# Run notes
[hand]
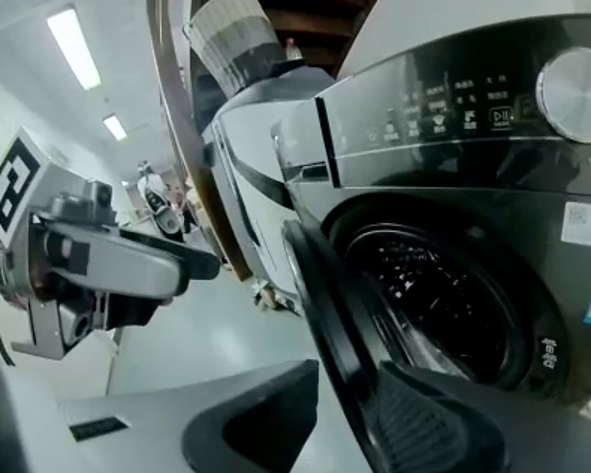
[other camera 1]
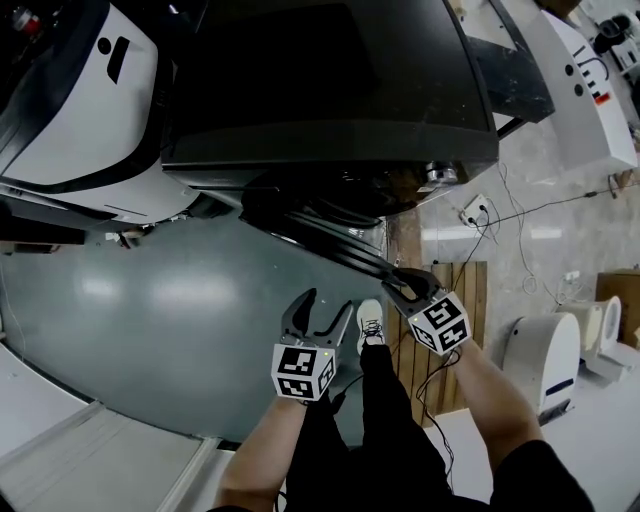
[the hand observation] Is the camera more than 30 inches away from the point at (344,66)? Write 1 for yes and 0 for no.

1

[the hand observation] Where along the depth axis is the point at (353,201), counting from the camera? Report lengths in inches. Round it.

12 inches

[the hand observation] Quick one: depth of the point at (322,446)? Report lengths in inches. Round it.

23 inches

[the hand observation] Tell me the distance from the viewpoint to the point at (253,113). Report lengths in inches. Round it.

29 inches

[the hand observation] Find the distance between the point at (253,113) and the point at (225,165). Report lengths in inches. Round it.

12 inches

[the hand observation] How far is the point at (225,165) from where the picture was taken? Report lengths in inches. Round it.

39 inches

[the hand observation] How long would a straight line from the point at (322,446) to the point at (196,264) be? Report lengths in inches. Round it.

31 inches

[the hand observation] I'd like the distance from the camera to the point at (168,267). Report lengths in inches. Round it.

5 inches

